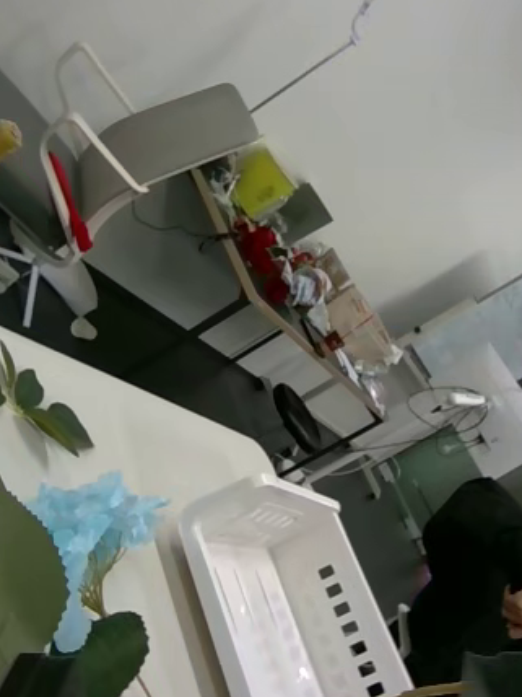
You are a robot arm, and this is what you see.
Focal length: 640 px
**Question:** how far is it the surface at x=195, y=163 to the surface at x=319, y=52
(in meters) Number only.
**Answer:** 1.03

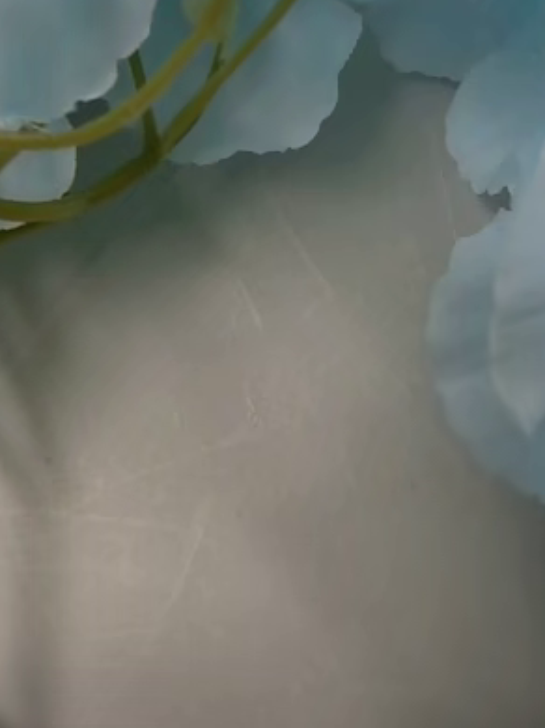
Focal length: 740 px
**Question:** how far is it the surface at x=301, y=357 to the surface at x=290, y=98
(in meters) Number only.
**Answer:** 0.04

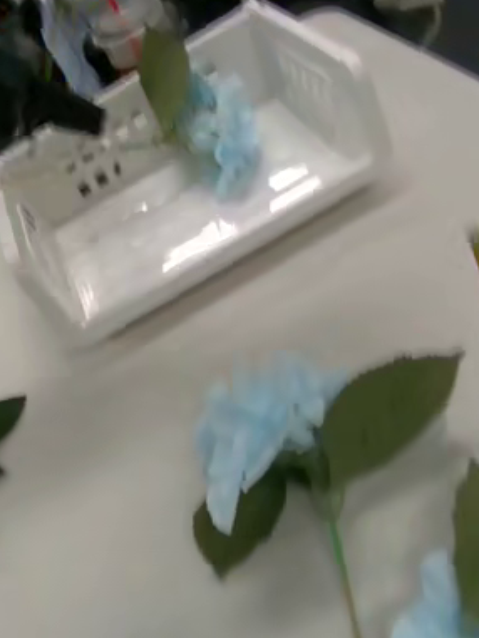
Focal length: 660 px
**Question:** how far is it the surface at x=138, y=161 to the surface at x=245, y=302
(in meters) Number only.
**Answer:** 0.29

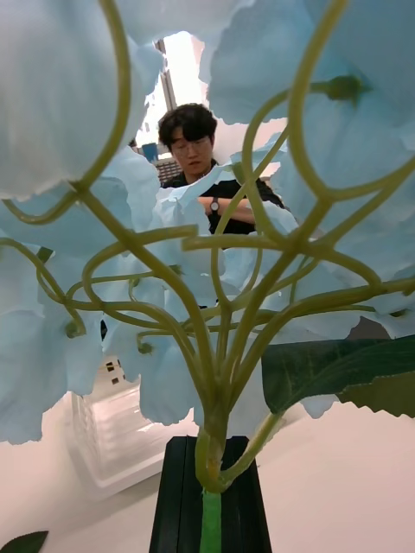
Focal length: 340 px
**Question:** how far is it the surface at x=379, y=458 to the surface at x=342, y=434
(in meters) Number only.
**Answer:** 0.06

